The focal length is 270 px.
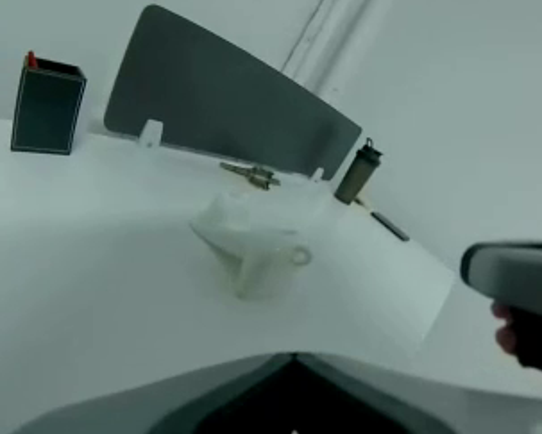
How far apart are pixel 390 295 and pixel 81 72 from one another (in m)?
0.644

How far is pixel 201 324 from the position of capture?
0.236 meters

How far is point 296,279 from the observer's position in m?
0.373

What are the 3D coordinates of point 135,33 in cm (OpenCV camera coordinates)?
(-22.2, -29.9, 36.5)

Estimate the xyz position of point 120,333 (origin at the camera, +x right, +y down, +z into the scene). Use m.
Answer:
(-0.119, 0.091, 0.188)

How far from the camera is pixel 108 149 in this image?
0.428 m

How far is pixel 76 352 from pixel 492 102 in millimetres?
1256

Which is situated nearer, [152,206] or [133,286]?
[133,286]

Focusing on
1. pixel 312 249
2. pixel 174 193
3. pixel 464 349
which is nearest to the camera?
pixel 174 193

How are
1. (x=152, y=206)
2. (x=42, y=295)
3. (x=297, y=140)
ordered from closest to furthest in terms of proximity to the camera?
1. (x=42, y=295)
2. (x=152, y=206)
3. (x=297, y=140)

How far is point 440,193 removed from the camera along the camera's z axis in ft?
3.023

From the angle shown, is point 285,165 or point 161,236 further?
point 285,165

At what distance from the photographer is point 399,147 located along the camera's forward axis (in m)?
0.997

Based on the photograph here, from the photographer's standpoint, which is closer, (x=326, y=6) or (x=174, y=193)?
(x=174, y=193)

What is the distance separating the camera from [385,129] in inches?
40.20

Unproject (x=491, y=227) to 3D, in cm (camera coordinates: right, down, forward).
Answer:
(80.8, 3.8, 82.1)

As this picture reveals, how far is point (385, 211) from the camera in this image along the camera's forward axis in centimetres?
105.1

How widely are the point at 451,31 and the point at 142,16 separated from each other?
1117mm

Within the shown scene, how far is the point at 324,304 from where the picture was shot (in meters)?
0.351

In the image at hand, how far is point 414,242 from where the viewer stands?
96.7 cm

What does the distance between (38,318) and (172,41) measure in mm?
455

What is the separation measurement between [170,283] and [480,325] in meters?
1.149

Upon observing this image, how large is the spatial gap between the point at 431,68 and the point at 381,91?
224 mm
